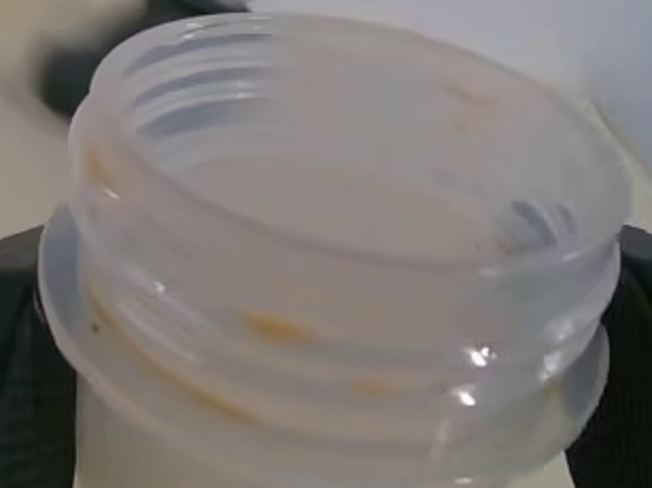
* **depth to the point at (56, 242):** 0.07 metres.
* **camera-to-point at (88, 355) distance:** 0.07 metres.
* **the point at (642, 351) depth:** 0.07 metres.
